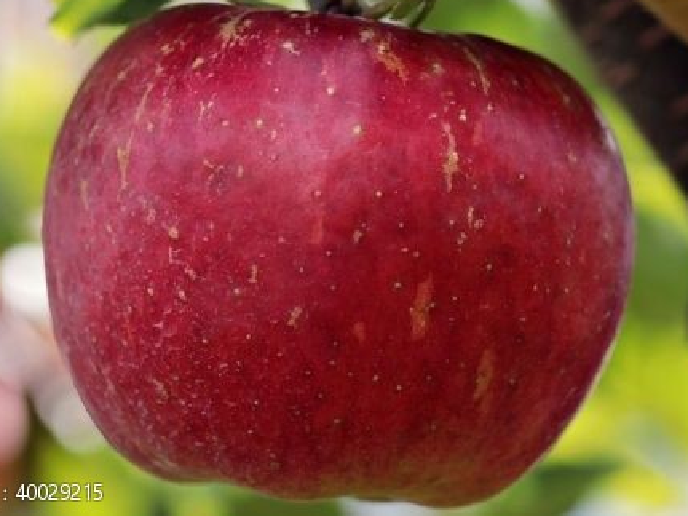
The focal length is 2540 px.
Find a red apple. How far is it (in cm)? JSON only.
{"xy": [332, 254], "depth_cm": 34.3}
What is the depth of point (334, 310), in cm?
34.5
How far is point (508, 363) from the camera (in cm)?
35.6
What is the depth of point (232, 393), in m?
0.35
